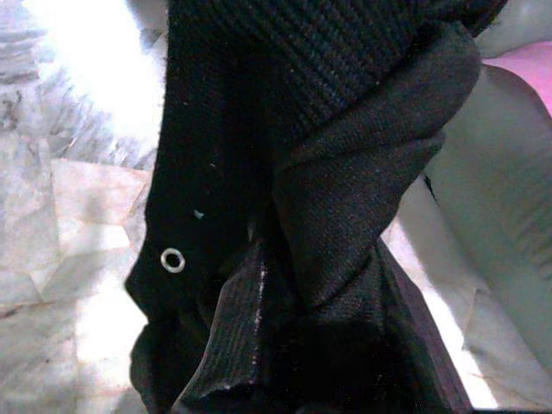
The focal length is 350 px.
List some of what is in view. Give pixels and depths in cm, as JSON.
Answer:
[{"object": "black cloth", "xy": [328, 172], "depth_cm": 5.9}]

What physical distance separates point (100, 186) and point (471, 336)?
1.077 meters

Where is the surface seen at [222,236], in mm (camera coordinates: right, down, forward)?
(-17, 11, 107)

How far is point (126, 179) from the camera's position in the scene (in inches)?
41.28

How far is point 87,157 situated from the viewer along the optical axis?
1100 millimetres

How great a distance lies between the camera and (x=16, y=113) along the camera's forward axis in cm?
121.9

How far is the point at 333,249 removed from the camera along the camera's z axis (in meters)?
0.061

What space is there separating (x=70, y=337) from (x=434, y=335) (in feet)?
3.030

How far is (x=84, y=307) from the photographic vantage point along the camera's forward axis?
2.696 feet

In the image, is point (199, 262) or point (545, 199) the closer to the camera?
point (199, 262)

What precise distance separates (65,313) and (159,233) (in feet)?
2.877

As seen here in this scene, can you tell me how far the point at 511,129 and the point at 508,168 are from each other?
0.072 meters

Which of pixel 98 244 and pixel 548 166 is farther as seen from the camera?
pixel 98 244

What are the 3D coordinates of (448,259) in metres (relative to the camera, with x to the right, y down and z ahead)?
(0.455, 0.151, 0.920)

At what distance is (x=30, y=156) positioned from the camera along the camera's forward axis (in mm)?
1099

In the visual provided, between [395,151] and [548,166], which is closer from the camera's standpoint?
[395,151]

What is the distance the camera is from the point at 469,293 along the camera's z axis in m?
0.870

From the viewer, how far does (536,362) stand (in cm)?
78.0
